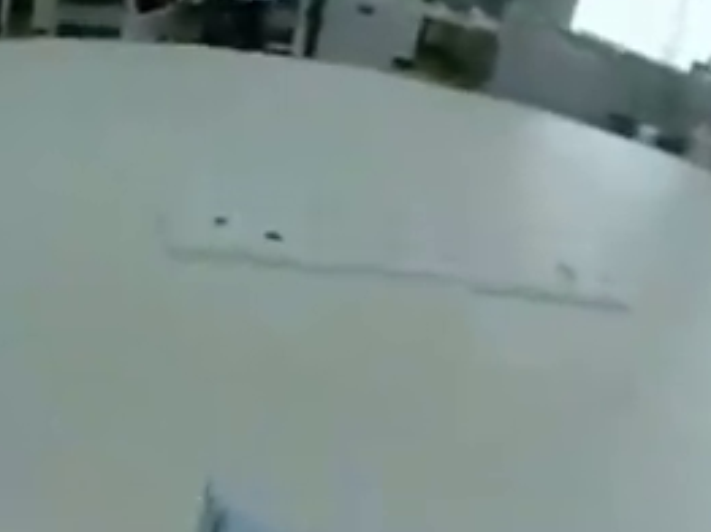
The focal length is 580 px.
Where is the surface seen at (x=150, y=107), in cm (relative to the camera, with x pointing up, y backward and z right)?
(15.4, -50.5, -19.1)

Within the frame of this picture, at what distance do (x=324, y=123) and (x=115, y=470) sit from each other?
1.427ft

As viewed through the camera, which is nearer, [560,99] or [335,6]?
[560,99]

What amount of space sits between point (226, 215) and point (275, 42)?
2.49m

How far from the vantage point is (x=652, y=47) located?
3.17 metres

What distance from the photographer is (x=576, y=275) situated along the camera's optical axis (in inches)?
15.12

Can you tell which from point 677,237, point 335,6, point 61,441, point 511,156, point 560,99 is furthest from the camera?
point 335,6

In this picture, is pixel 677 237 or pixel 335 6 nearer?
pixel 677 237

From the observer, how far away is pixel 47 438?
0.576 feet

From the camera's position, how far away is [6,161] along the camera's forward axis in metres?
0.36

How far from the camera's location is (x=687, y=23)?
285.1 cm

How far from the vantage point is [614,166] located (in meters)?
0.72

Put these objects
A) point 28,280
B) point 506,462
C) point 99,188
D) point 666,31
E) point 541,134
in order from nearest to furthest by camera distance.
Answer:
point 506,462, point 28,280, point 99,188, point 541,134, point 666,31

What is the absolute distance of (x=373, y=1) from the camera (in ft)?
9.08

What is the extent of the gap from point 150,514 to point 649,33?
3965mm

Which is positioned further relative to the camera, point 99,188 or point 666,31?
point 666,31

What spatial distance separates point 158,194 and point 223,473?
0.22 metres

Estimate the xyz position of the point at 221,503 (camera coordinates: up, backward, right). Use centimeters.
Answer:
(-7.4, -16.8, -4.3)

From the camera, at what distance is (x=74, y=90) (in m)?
0.53

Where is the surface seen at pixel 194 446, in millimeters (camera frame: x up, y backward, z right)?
(-63, -190, -57)

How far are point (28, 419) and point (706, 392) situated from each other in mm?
354

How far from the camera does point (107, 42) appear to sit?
0.75 m

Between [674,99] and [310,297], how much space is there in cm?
228.3
